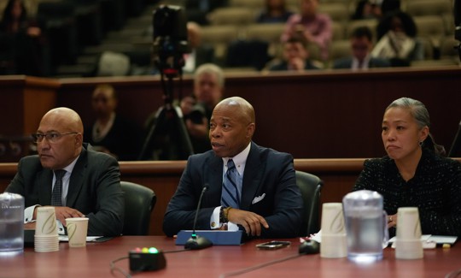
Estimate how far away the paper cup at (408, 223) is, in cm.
595.2
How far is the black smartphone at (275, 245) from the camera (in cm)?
675.7
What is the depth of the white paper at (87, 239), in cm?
747.9
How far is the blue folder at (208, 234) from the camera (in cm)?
695.1
